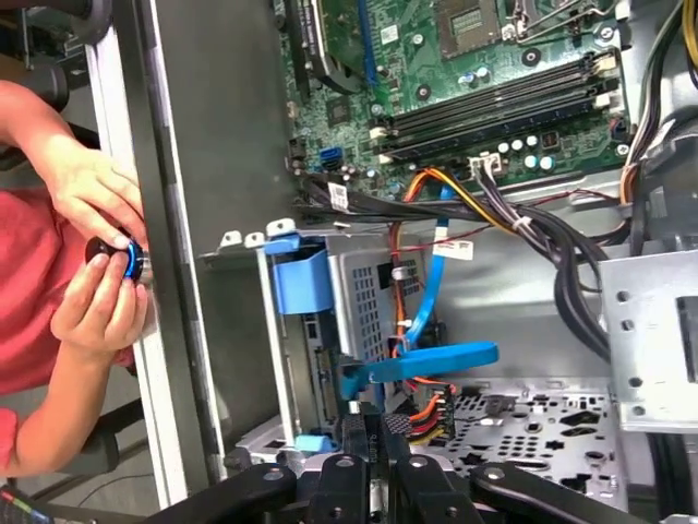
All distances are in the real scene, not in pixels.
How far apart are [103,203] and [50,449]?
1.288 feet

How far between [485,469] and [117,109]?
0.57 m

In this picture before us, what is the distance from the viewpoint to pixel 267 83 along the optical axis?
35.6cm

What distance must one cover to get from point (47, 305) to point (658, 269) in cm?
79.7

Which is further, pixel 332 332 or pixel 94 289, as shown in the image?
pixel 94 289

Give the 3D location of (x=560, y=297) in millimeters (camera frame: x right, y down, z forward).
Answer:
(100, 14, 201)

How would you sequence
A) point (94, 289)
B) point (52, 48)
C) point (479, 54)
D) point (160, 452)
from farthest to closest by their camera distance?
point (52, 48), point (160, 452), point (94, 289), point (479, 54)

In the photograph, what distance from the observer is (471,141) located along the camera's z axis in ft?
0.97

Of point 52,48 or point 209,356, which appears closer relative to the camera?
point 209,356

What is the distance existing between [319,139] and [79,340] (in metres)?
0.34

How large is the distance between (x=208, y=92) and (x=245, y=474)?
0.811 feet

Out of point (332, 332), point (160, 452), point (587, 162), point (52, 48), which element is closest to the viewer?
point (332, 332)

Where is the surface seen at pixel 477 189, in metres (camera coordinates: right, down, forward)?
(0.089, -0.053, 0.294)

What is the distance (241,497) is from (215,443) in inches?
6.36

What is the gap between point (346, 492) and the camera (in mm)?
97

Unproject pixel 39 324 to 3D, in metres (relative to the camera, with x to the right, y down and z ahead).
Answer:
(-0.471, 0.089, 0.657)

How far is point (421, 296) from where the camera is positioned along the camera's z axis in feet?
1.01

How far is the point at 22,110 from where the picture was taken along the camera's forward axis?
57.8cm

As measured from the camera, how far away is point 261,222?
1.046ft

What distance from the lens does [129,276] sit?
1.546 ft

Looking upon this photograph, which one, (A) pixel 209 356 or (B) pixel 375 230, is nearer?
(A) pixel 209 356

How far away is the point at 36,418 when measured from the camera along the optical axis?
0.60m

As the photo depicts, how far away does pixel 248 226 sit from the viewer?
30.0 cm
